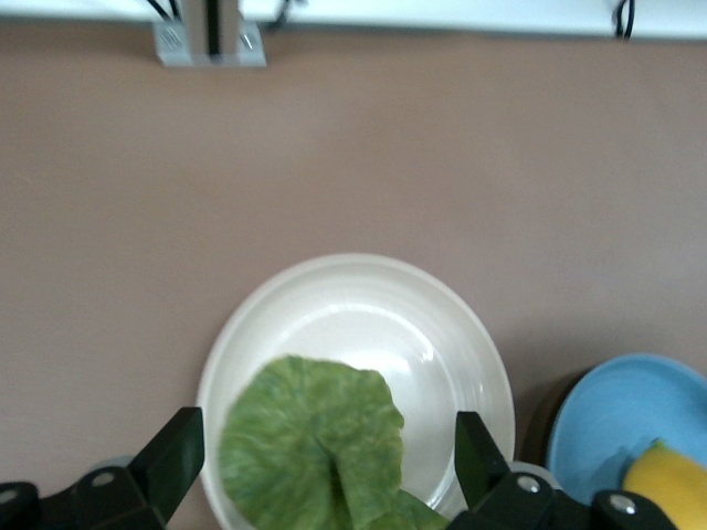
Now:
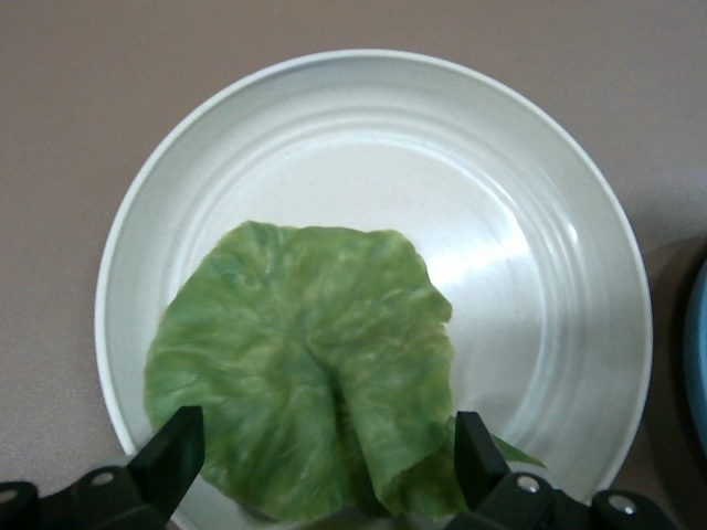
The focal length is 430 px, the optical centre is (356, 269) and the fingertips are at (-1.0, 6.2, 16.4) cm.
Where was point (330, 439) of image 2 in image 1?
[329, 499]
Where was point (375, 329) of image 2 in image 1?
[358, 430]
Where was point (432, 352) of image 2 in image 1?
[392, 447]
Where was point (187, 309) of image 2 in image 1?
[243, 409]
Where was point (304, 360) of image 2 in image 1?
[314, 447]
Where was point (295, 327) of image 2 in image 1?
[310, 425]
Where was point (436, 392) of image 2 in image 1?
[393, 473]
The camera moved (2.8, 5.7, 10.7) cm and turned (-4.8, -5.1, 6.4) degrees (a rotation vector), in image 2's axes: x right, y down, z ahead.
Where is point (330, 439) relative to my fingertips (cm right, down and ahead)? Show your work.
In image 1: (329, 499)
Lens distortion: small
With the camera's turn undone = (329, 499) rotated by (4.8, 5.1, -6.4) degrees = (390, 454)
Parallax in x = 390 - 330 = 60 px
Pixels from centre = 390 - 356 = 34 px
Depth = (focal length * move right - pixels from centre * move ahead) / parallax = (430 * 2.8 - 34 * 10.7) / 60 = (1204 - 363.8) / 60 = 840.2 / 60 = 14.0 cm
Right of the camera = (x - centre x) * depth / focal length = (330 - 356) * 14.0 / 430 = -0.8 cm
Down from the camera = (y - centre y) * depth / focal length = (439 - 269) * 14.0 / 430 = 5.5 cm
From the fingertips = (right, down, depth) - fingertips = (-0.8, 5.5, 14.0) - (-1.0, 6.2, 16.4) = (0.2, -0.7, -2.4) cm
Between the fingers? yes
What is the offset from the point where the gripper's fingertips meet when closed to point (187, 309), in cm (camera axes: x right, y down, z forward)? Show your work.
In image 1: (243, 409)
Lens distortion: small
With the camera's turn undone = (243, 409) rotated by (4.8, 5.1, -6.4) degrees = (299, 377)
Parallax in x = 299 - 187 = 112 px
Pixels from centre = 299 - 356 = -57 px
Depth = (focal length * move right - pixels from centre * move ahead) / parallax = (430 * 2.8 - (-57) * 10.7) / 112 = (1204 - (-609.9)) / 112 = 1813.9 / 112 = 16.2 cm
Right of the camera = (x - centre x) * depth / focal length = (187 - 356) * 16.2 / 430 = -6.4 cm
Down from the camera = (y - centre y) * depth / focal length = (309 - 269) * 16.2 / 430 = 1.5 cm
From the fingertips = (right, down, depth) - fingertips = (-6.4, 1.5, 16.2) - (-1.0, 6.2, 16.4) = (-5.4, -4.7, -0.2) cm
Between the fingers? no
